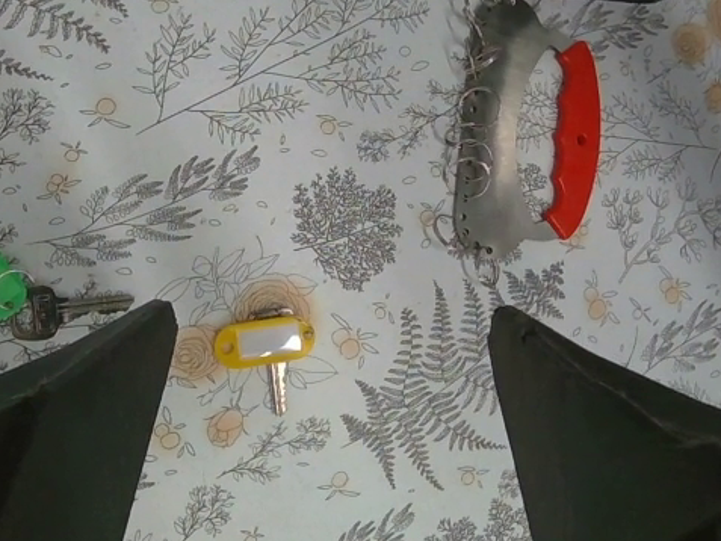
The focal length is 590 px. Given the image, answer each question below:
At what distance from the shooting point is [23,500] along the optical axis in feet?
0.266

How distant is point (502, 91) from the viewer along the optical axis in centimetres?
33.2

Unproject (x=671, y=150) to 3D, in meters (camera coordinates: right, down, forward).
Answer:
(0.197, -0.076, 0.373)

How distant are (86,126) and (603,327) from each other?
304 millimetres

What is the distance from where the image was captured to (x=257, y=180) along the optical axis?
28.8 cm

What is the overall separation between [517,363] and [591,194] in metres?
0.252

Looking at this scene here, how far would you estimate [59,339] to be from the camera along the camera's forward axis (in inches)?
10.24

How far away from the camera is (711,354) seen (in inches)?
15.13

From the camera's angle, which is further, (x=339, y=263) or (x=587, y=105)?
(x=587, y=105)

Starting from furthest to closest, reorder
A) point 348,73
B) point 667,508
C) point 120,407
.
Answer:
point 348,73
point 120,407
point 667,508

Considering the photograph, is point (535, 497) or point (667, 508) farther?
point (535, 497)

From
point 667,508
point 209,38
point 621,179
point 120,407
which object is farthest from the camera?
point 621,179

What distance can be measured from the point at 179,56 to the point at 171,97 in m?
0.021

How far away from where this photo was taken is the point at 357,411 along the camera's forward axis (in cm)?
30.7

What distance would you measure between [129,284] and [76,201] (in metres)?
0.045

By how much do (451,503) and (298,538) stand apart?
0.085 m

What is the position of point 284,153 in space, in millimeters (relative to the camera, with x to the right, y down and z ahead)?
(-38, -59, 293)

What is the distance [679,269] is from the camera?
37.5 centimetres

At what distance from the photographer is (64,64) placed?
0.259m

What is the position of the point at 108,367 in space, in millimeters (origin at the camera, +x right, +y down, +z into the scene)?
(-47, 18, 108)

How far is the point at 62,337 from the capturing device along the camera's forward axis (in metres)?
0.261

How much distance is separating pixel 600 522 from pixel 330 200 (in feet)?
0.747

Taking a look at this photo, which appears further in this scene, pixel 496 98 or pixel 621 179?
pixel 621 179
